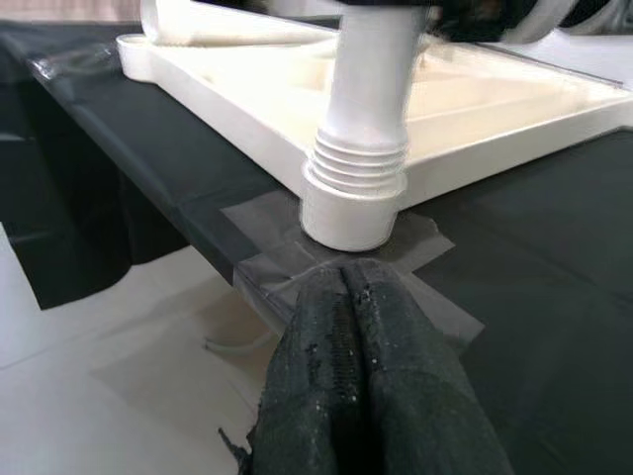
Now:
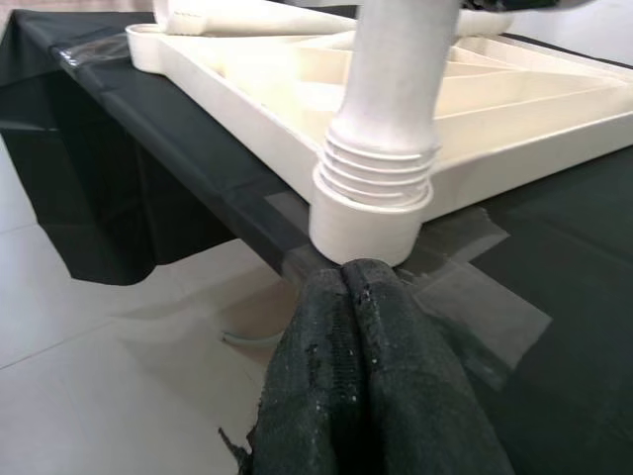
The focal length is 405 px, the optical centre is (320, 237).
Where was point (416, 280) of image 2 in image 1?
hidden
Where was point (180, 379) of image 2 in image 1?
[161, 385]
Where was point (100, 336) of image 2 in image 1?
[81, 345]
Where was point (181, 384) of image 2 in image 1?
[162, 390]
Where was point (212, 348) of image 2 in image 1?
[194, 355]
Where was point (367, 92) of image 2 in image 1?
moved
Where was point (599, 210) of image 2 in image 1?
[532, 209]
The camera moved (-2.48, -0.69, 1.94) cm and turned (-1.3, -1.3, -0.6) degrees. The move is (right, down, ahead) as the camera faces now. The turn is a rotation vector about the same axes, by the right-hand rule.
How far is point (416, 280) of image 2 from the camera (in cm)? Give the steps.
Match in image 1: hidden, so can't triangulate
Depth ≈ 18.0 cm
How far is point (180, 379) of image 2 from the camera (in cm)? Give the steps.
Match in image 1: (161, 385)
Lens distortion: small
With the camera's turn undone = (161, 385) rotated by (1.3, 1.3, 0.6) degrees = (171, 372)
Disparity in x = 171 − 180 = -9 px, too small to triangulate
Depth ≈ 87.0 cm
